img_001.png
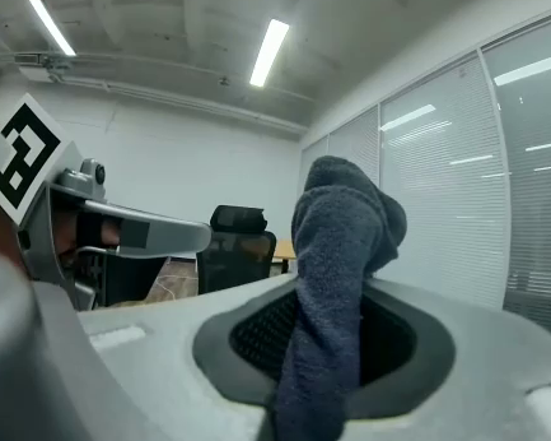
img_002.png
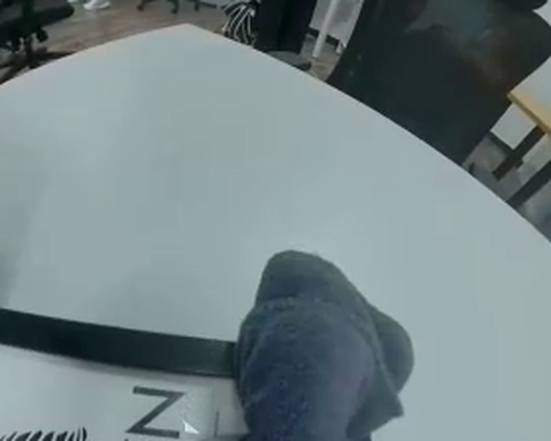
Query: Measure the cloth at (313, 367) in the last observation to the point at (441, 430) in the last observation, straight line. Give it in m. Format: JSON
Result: {"value_m": 0.1}
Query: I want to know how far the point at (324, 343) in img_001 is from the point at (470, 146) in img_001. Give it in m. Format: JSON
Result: {"value_m": 1.5}
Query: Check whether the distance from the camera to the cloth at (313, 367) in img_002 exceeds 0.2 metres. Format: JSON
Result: {"value": false}
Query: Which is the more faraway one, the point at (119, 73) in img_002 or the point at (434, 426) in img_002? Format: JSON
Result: {"value": "point at (119, 73) in img_002"}
